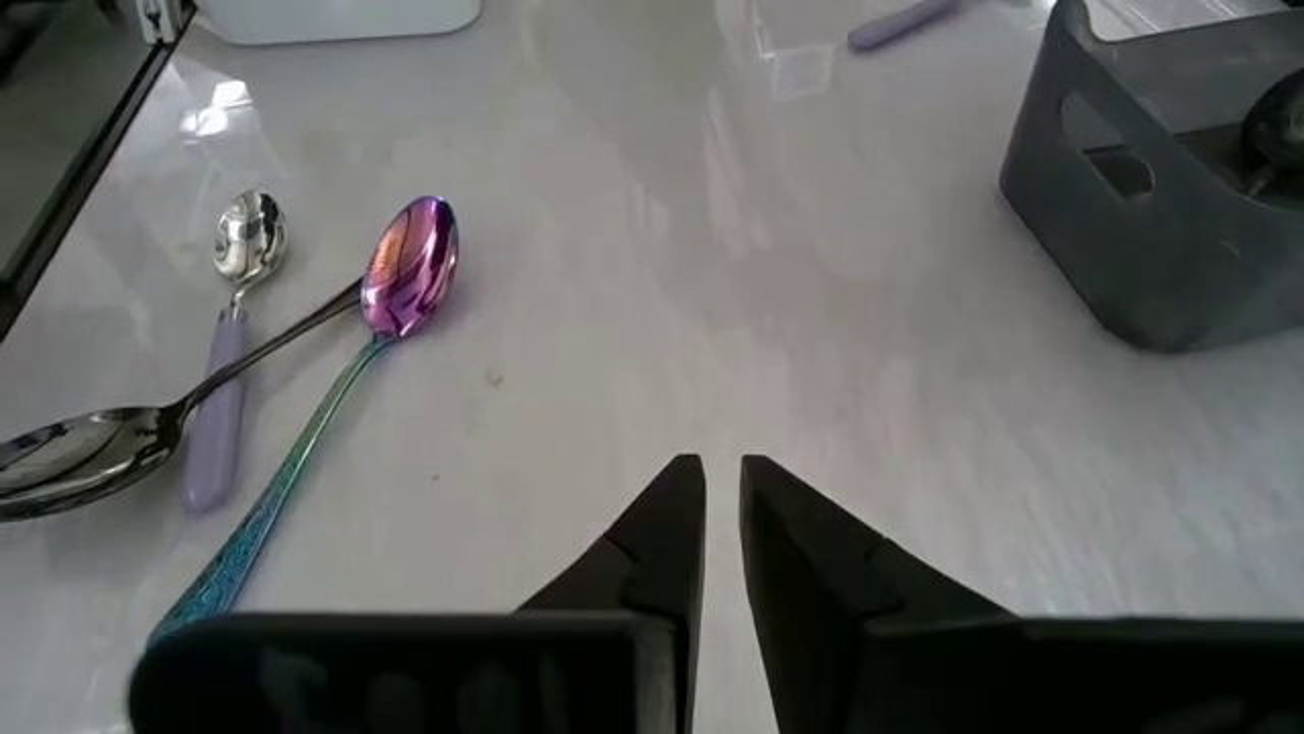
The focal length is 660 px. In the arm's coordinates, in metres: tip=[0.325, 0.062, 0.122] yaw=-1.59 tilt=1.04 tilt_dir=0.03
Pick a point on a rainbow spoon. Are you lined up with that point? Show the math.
Rainbow spoon: pixel (398, 276)
Where the gripper would land if lowered vertically: (726, 678)
Error right in the image ≈ -0.130 m
Error up in the image ≈ 0.154 m
Image right, in the arm's axes = (cos(yaw), sin(yaw)) = (cos(-1.59), sin(-1.59)) = (-0.019, -1.000)
Image up, in the arm's axes = (-sin(yaw), cos(yaw)) = (1.000, -0.019)
Move = error right × image right + error up × image up = -0.130 × (-0.019, -1.000) + 0.154 × (1.000, -0.019) = (0.156, 0.127) m
New position = tip + move = (0.325, 0.062) + (0.156, 0.127) = (0.481, 0.189) m
Length of the move = √(0.156² + 0.127²) = 0.201 m
Lined up (within 0.02 m)? 0.201 ≥ 0.02, so no
